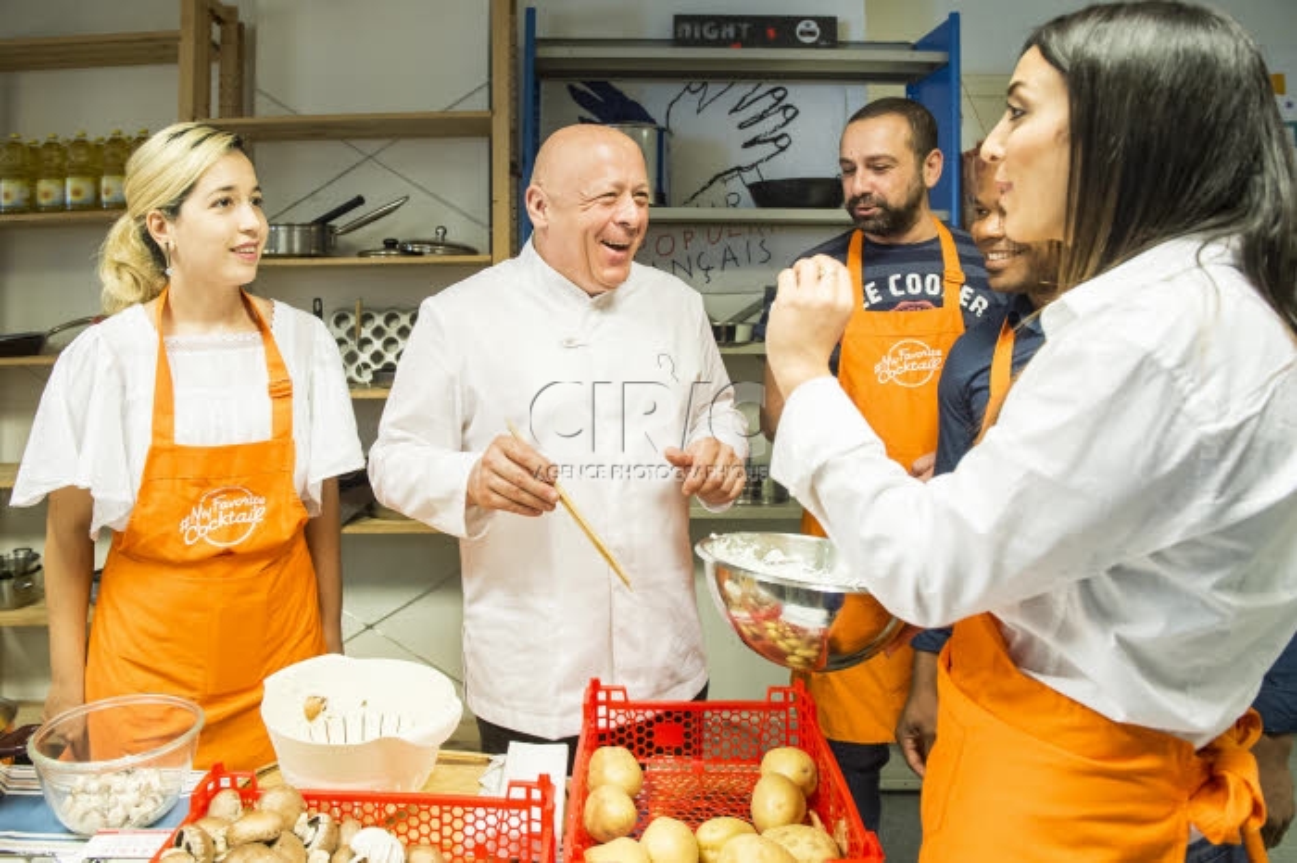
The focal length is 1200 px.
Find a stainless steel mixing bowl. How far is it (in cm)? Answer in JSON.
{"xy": [793, 600], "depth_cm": 133.8}
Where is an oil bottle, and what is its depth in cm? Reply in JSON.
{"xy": [113, 171], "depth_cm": 346.5}
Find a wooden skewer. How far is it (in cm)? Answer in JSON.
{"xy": [580, 521], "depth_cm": 168.7}
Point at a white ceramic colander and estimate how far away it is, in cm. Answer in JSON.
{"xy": [358, 723], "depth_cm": 158.0}
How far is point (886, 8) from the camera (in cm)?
384.3
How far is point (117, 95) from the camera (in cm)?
371.9
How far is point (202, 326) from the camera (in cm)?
215.8
